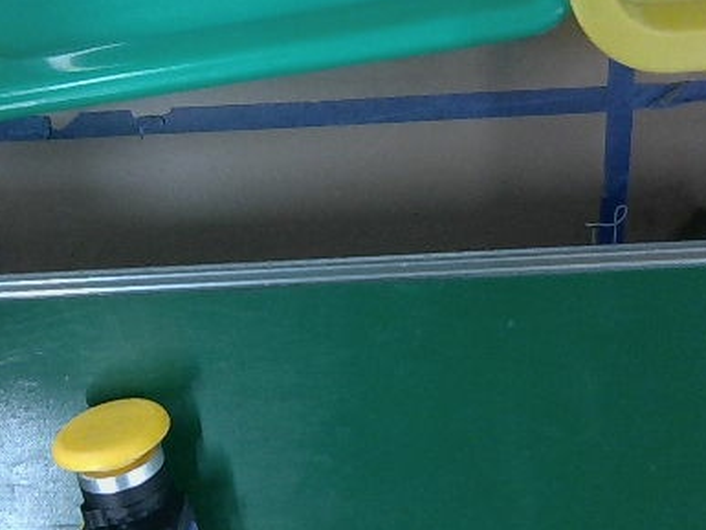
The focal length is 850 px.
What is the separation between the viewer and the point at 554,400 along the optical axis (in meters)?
0.29

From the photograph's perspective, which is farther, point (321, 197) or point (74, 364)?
point (321, 197)

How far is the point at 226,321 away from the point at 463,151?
0.12 m

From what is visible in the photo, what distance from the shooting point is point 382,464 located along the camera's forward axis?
299mm

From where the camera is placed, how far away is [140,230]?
1.122 ft

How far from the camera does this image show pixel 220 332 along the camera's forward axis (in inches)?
11.15

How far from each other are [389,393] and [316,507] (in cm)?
5.1

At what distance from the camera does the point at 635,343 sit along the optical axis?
29.0 centimetres

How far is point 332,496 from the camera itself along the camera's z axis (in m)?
0.30

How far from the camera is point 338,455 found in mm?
298

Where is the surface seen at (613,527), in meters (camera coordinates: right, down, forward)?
(0.092, 0.093, 0.309)

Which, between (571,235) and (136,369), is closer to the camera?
(136,369)

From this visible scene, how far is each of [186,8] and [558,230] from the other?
0.557 ft

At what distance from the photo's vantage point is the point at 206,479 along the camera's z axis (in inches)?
11.77

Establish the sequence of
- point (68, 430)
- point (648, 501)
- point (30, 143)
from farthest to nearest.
point (30, 143), point (648, 501), point (68, 430)

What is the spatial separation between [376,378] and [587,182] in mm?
124

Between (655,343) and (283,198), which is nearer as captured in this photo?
(655,343)

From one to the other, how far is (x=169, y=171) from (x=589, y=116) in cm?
16.5

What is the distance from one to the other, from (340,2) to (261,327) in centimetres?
12.7

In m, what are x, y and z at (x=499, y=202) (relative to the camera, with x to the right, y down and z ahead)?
(0.058, -0.025, 0.346)

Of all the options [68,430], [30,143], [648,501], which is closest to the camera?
[68,430]

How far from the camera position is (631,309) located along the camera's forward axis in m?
0.29

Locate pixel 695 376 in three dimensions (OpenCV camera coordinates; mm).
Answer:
(114, 38, 294)
